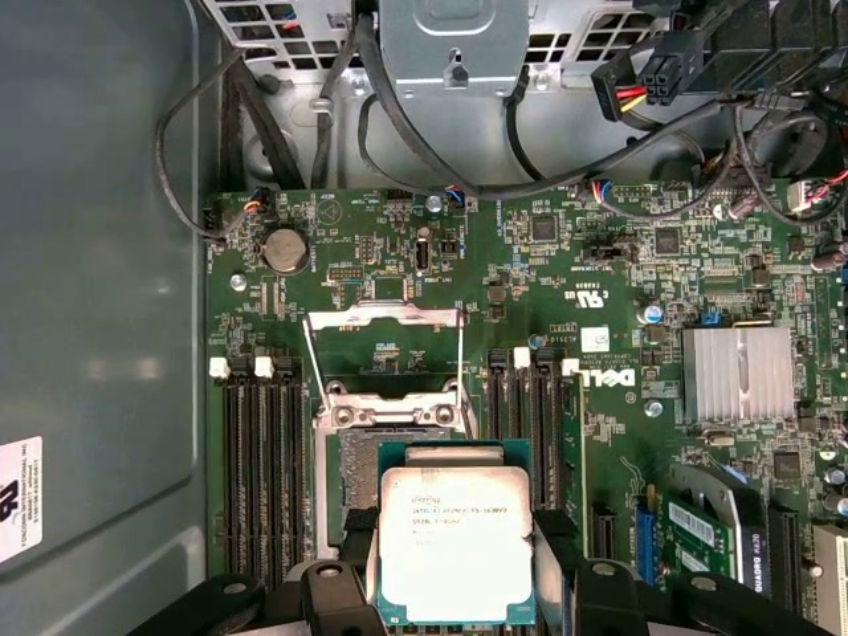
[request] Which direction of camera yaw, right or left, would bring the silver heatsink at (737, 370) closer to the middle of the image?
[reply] right
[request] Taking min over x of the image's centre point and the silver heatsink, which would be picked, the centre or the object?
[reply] the centre
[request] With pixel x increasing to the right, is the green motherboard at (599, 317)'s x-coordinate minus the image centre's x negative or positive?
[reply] positive
